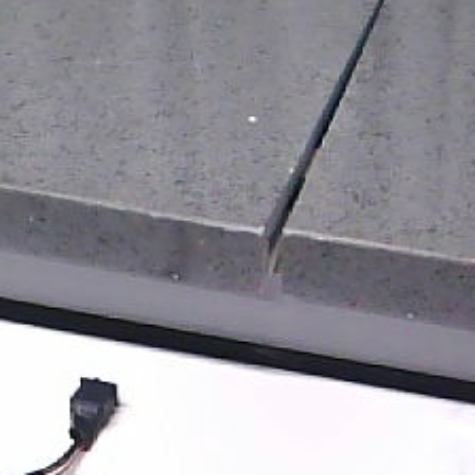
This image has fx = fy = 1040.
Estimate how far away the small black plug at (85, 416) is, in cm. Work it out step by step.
Physical size ≈ 3.6 cm
Edge pixels: (72, 440), (106, 381)
Apparent size = √((106 − 72)² + (440 − 381)²) = 68 px
Distance from the camera = focal length × physical size ÷ apparent size = 1040 × 3.6 ÷ 68 = 55.1 cm
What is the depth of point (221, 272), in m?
0.529
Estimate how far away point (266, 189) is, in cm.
53.6
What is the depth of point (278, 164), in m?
0.554
